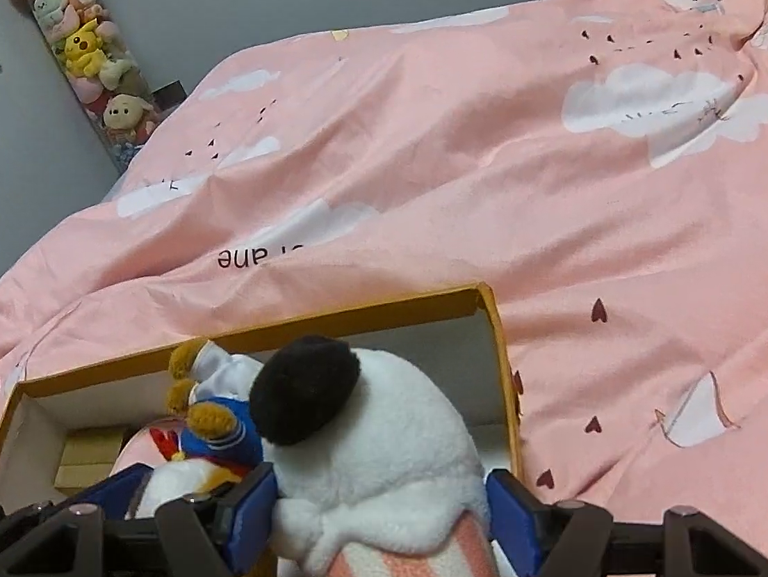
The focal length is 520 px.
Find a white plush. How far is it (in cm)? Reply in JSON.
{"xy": [388, 476], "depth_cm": 12.0}
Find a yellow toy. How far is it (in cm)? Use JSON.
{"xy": [87, 58], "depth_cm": 142.6}
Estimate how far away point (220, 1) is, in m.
1.467
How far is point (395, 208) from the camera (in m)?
0.383
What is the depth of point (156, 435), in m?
0.279
